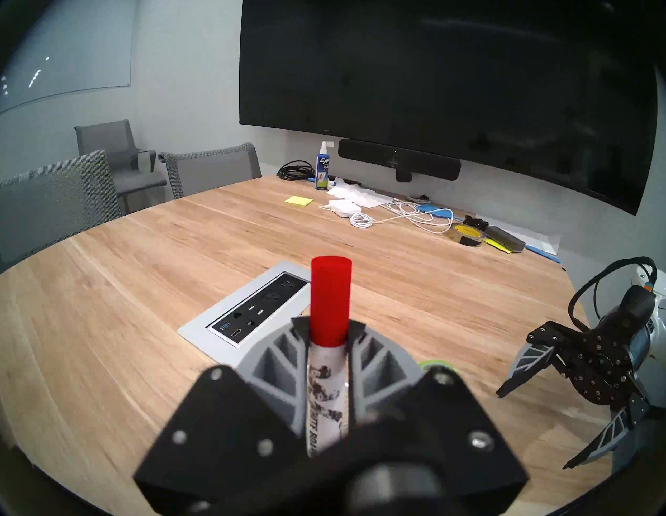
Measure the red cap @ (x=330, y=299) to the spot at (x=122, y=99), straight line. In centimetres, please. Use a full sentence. The segment joining the red cap @ (x=330, y=299) and the spot at (x=122, y=99) has a length of 261.5 cm.
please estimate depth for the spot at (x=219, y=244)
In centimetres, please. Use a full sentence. The camera depth at the spot at (x=219, y=244) is 56.3 cm.
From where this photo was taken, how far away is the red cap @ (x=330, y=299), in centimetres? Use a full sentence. From the lens, the red cap @ (x=330, y=299) is about 10.0 cm away.
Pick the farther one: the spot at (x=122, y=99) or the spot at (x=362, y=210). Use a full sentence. Between the spot at (x=122, y=99) and the spot at (x=362, y=210), the object deeper in the scene is the spot at (x=122, y=99).
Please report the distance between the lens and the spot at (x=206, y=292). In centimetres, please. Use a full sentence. From the viewpoint of this photo, the spot at (x=206, y=292) is 41.8 cm away.
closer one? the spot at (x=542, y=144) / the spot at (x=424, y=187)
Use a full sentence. Weighing the spot at (x=542, y=144) against the spot at (x=424, y=187) for camera distance, the nearer is the spot at (x=542, y=144).
